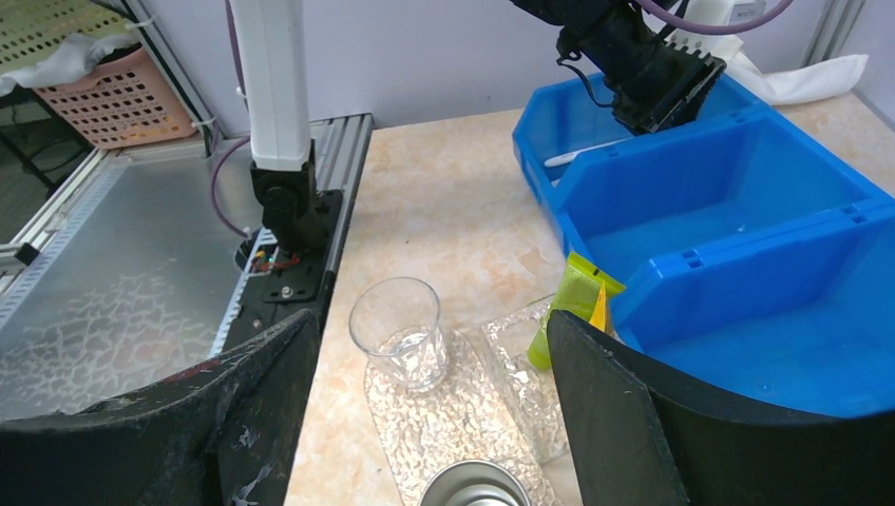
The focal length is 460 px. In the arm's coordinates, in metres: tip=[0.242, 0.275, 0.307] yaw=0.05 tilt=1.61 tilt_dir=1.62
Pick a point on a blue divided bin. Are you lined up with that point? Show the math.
Blue divided bin: pixel (768, 320)
Spot straight below the gripper: below the picture
Offset right in the picture: about 0.273 m
Offset up in the picture: about 0.159 m
Picture right, in the arm's axes = (cos(yaw), sin(yaw)) = (cos(0.05), sin(0.05)) = (0.999, 0.050)
Picture up, in the arm's axes = (-sin(yaw), cos(yaw)) = (-0.050, 0.999)
Move = offset right * picture right + offset up * picture up = 0.273 * (0.999, 0.050) + 0.159 * (-0.050, 0.999) = (0.265, 0.172) m
New position = tip + move = (0.242, 0.275) + (0.265, 0.172) = (0.507, 0.447) m
Length of the move = sqrt(0.265^2 + 0.172^2) = 0.316 m
Lined up (within 0.02 m)? 0.316 >= 0.02, so no
